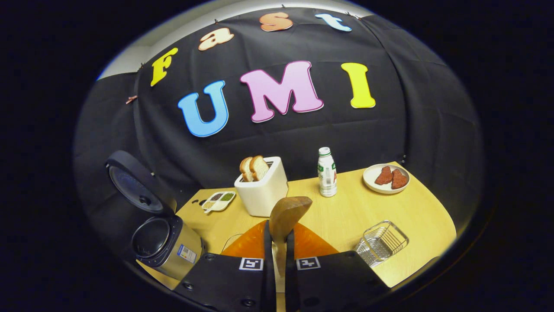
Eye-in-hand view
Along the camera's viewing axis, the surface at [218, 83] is 59.1 cm out.
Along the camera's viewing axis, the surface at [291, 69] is 55.6 cm out.
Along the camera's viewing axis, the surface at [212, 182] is 79.2 cm out.
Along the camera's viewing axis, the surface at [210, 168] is 77.0 cm out.
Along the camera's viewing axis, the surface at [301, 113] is 63.8 cm out.
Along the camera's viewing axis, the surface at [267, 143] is 70.2 cm out.
